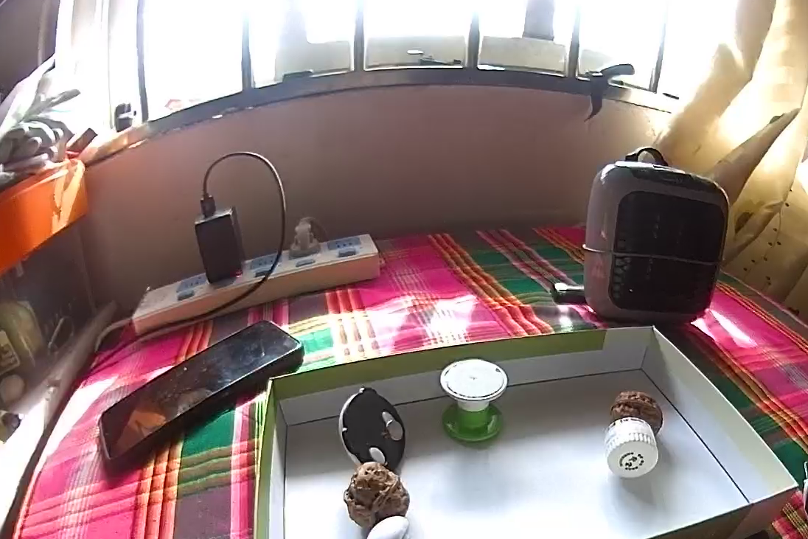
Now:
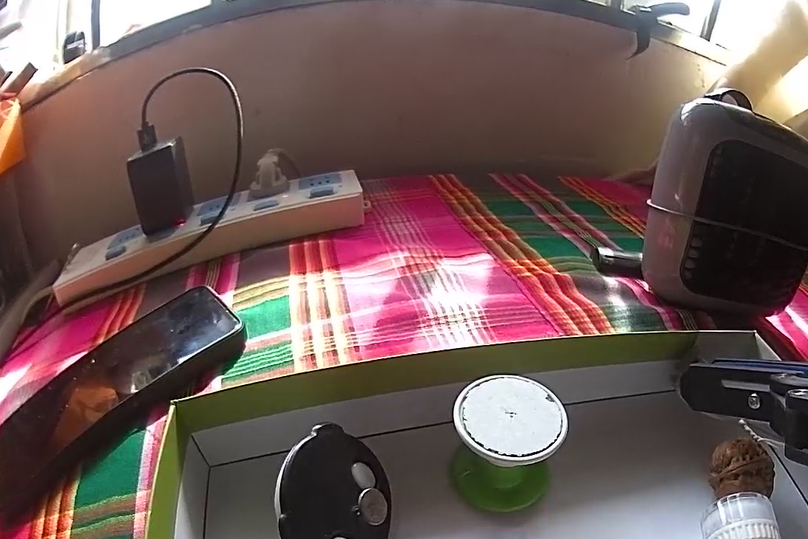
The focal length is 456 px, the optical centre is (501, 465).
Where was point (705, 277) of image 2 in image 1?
[629, 296]
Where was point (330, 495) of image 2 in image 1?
[370, 424]
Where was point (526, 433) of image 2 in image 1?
[483, 386]
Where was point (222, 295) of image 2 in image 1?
[281, 326]
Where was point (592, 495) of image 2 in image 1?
[533, 433]
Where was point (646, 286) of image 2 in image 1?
[590, 309]
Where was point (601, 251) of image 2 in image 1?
[558, 286]
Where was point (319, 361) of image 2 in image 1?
hidden
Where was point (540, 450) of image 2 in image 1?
[491, 394]
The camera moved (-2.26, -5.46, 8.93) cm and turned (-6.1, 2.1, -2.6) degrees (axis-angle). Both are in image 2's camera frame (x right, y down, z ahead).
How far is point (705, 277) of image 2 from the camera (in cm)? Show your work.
Same point in image 1: (629, 296)
Lens distortion: too large to triangulate
Depth by eye ≈ 23.1 cm
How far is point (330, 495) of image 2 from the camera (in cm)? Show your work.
Same point in image 1: (370, 424)
Lens distortion: too large to triangulate
Depth by eye ≈ 12.1 cm
